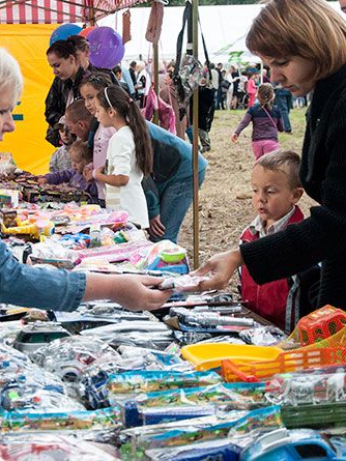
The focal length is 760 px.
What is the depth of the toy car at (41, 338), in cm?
231.6
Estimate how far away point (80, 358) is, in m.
2.035
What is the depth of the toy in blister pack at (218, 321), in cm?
248.8
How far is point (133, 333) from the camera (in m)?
2.416
